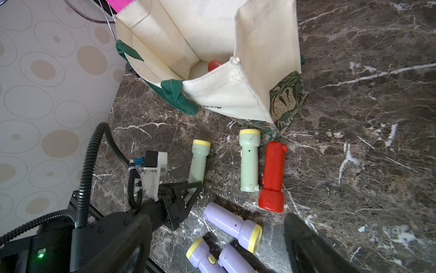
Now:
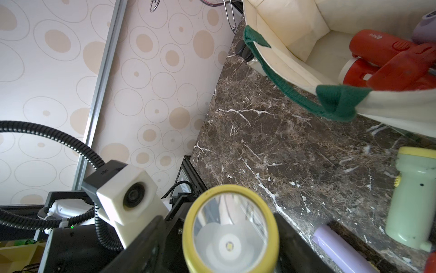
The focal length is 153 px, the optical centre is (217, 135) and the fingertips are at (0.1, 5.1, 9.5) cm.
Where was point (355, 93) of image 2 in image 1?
[176, 82]
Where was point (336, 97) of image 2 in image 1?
[169, 87]
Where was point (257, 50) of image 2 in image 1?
[128, 60]
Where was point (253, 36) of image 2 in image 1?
[124, 48]
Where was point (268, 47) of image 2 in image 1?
[140, 60]
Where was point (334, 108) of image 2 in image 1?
[172, 96]
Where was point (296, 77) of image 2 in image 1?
[158, 81]
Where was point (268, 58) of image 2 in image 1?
[137, 67]
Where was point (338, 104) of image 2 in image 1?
[172, 92]
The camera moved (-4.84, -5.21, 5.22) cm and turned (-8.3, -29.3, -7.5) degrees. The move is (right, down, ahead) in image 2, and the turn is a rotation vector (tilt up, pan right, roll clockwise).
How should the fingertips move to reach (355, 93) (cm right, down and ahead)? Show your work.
Match in image 1: (176, 82)
Lens distortion: small
Corrected for the turn = (176, 82) rotated by (8.3, 29.3, 7.5) degrees = (265, 55)
Disparity in x = 265 - 355 = -90 px
Pixels from centre = 265 - 217 = 48 px
Depth = (focal length × move right - pixels from centre × move ahead) / disparity = (153 × (-4.84) - 48 × 5.22) / (-90) = (-740.52 - 250.56) / (-90) = -991.08 / (-90) = 11.0 cm
Right of the camera ≈ 10.0 cm
Down from the camera ≈ -2.8 cm
Offset = (right, down, depth) - fingertips = (10.0, -2.8, 11.0) - (0.1, 5.1, 9.5) = (9.9, -7.9, 1.5) cm
Between the fingers? no
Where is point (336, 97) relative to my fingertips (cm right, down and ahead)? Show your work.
Match in image 1: (169, 87)
Lens distortion: small
Corrected for the turn = (169, 87) rotated by (8.3, 29.3, 7.5) degrees = (257, 61)
Disparity in x = 257 - 336 = -79 px
Pixels from centre = 257 - 217 = 40 px
Depth = (focal length × move right - pixels from centre × move ahead) / disparity = (153 × (-4.84) - 40 × 5.22) / (-79) = (-740.52 - 208.8) / (-79) = -949.32 / (-79) = 12.0 cm
Right of the camera ≈ 9.4 cm
Down from the camera ≈ -2.8 cm
Offset = (right, down, depth) - fingertips = (9.4, -2.8, 12.0) - (0.1, 5.1, 9.5) = (9.3, -7.9, 2.5) cm
Between the fingers? no
